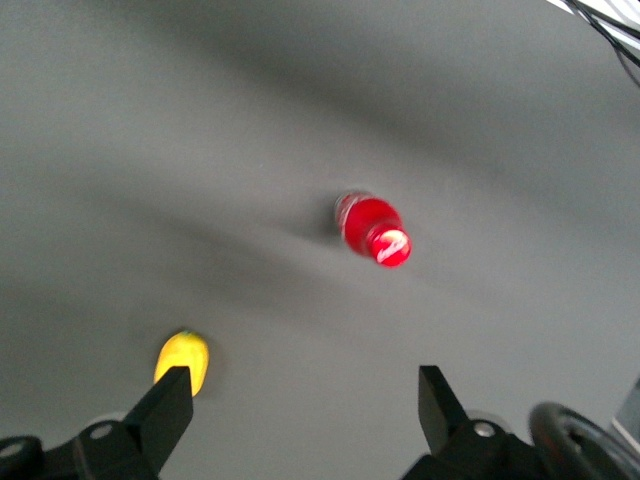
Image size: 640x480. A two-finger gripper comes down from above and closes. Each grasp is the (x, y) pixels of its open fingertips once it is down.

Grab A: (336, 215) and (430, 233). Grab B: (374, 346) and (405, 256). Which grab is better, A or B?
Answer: A

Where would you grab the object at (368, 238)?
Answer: [[376, 195], [379, 278]]

